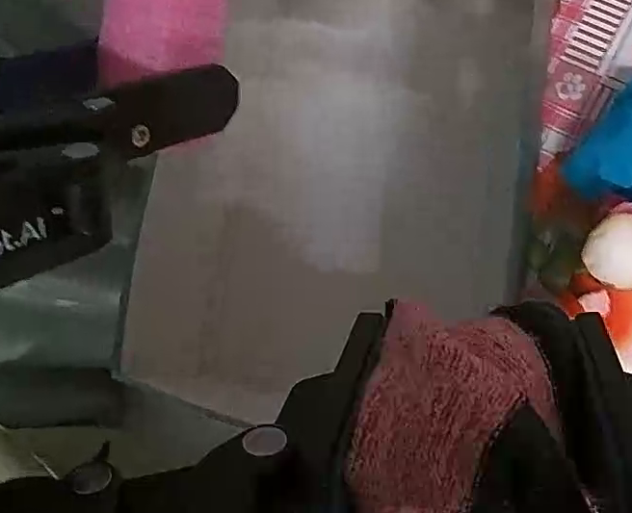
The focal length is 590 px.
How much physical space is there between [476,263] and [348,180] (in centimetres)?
9.9

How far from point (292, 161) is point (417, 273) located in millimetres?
116

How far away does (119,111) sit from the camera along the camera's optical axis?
0.129 m

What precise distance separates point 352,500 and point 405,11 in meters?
0.359

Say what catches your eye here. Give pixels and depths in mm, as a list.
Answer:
- dark red knitted cloth [445,415]: 92 mm

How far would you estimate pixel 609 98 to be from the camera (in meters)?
0.316

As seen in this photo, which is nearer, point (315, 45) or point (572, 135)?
point (572, 135)

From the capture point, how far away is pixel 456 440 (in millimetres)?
89

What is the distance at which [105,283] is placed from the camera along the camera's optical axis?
974 mm

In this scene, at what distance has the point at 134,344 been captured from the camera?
1.081ft

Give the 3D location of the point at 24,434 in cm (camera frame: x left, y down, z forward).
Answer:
(40.7, 24.5, 71.6)

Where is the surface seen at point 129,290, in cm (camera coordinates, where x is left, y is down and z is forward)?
(10.6, 2.1, 32.4)

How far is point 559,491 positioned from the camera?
0.268 feet

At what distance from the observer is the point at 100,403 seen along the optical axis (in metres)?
1.050

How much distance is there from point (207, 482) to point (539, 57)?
10.21 inches

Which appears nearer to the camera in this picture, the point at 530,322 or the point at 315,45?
the point at 530,322

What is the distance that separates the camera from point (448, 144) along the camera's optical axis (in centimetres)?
35.2
